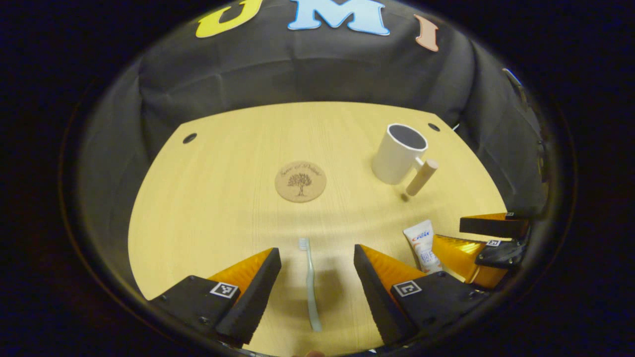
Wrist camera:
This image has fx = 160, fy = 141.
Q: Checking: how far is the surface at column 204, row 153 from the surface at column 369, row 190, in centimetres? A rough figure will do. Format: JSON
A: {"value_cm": 42}
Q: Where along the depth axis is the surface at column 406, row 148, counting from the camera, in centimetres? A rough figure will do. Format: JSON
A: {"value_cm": 21}
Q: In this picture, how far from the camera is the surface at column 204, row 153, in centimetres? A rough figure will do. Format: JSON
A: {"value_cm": 34}
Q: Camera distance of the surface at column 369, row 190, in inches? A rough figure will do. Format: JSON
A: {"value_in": 11}
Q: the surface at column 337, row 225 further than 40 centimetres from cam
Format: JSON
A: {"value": false}
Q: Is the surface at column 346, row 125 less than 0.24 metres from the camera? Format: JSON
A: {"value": false}
